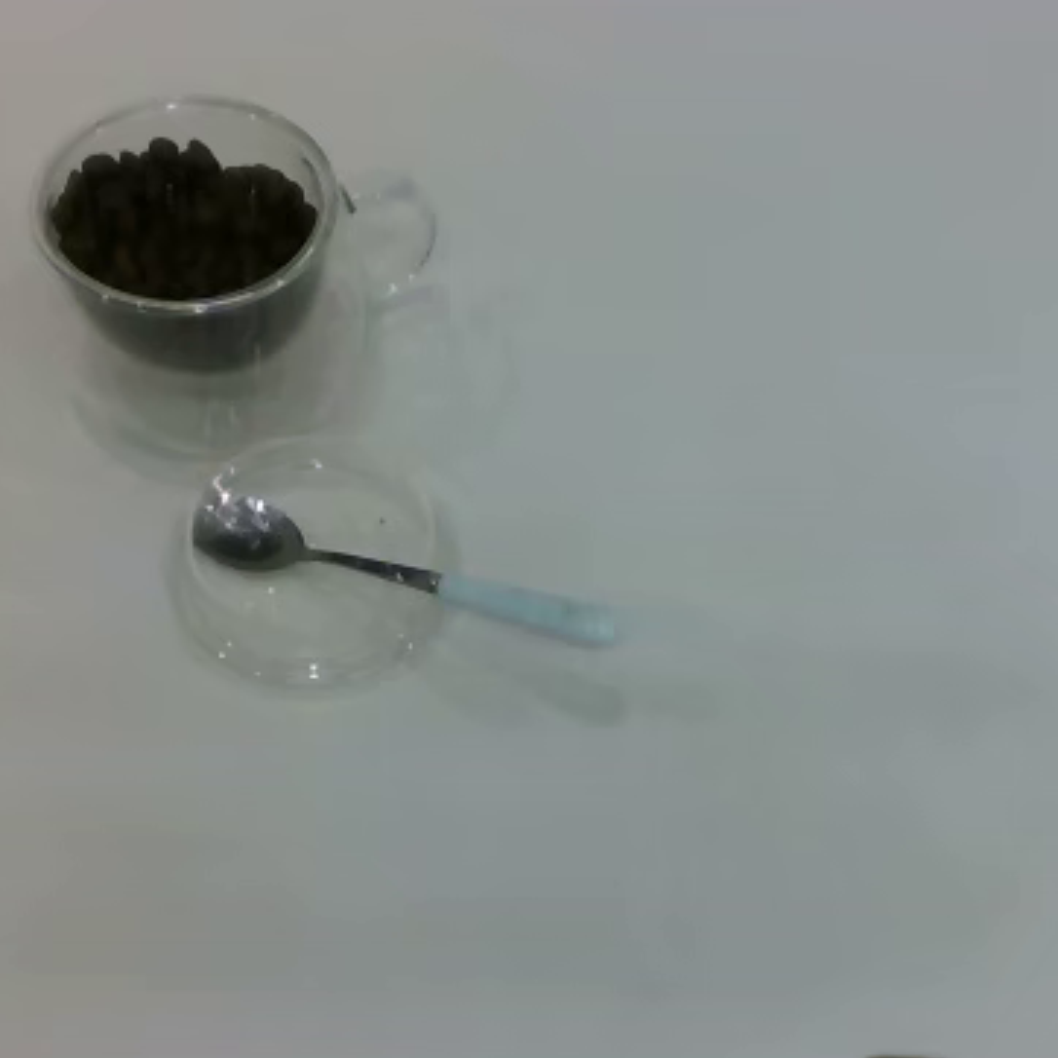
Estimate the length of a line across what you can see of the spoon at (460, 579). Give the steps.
Physical span ≈ 13.3 cm
Opposite edges: (193, 521), (612, 613)
Span in the image = √((612 - 193)² + (613 - 521)²) = 429 px
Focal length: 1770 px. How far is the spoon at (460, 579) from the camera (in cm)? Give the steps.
Distance = focal length · physical span / span in the image = 1770 · 13.3 / 429 = 54.9 cm
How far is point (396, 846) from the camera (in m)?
0.51
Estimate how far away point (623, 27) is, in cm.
68.4
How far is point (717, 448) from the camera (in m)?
0.58
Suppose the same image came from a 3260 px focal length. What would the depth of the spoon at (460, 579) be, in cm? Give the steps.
Distance = focal length · physical span / span in the image = 3260 · 13.3 / 429 = 101.1 cm
